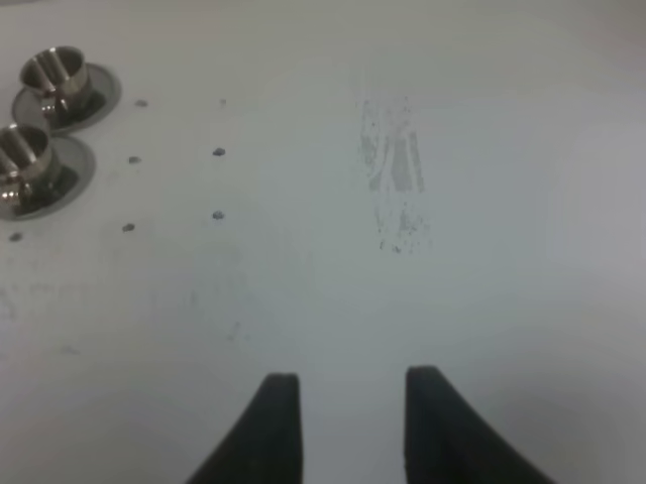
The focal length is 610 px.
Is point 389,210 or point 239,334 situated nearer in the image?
point 239,334

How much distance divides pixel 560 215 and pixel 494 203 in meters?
0.048

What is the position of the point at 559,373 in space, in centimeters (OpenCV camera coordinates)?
(14.9, 7.9, 38.2)

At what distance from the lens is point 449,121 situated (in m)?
0.528

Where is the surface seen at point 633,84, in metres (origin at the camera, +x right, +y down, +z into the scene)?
(0.271, -0.141, 0.532)

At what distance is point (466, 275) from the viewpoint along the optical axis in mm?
431

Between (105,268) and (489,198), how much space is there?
0.299 m

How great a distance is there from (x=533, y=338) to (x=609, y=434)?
71 mm

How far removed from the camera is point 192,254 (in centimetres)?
46.6

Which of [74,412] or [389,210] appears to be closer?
[74,412]

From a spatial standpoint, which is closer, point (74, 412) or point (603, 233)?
point (74, 412)

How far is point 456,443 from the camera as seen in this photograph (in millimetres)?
87

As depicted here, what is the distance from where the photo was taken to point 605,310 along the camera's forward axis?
0.404 meters

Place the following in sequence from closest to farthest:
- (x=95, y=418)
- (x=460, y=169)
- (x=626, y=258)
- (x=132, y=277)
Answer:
(x=95, y=418)
(x=626, y=258)
(x=132, y=277)
(x=460, y=169)

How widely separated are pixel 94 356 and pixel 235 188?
0.565 feet

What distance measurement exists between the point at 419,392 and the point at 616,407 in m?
0.314

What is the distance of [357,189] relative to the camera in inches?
19.36

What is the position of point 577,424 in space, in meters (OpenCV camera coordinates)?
(0.151, 0.105, 0.361)

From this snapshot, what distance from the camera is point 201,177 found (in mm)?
515

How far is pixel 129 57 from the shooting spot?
62.8 cm

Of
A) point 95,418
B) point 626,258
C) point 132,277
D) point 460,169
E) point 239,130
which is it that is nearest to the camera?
point 95,418

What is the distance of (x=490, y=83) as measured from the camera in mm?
552

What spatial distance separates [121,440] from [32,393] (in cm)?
7.5
